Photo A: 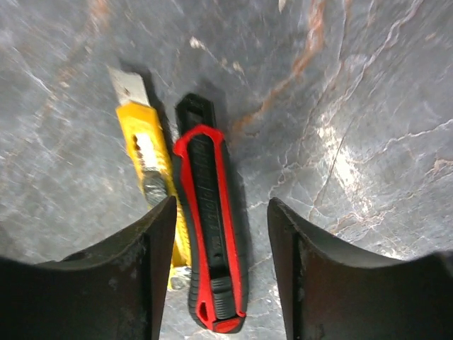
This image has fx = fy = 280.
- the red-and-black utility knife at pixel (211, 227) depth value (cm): 15.9
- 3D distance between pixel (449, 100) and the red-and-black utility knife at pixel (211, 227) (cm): 13.7
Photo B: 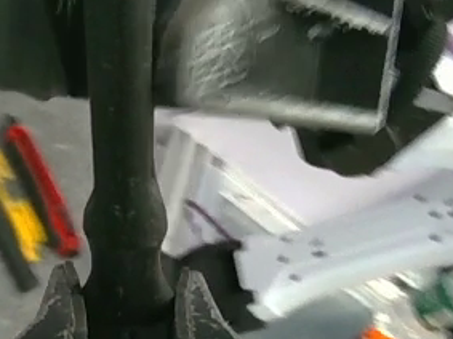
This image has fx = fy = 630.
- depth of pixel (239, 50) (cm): 10.9
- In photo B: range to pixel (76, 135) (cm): 69.7
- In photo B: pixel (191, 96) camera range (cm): 9.5
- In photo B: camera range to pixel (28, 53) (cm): 15.9
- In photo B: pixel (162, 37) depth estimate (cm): 9.5
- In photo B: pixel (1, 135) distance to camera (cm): 61.9
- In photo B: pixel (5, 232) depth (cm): 54.7
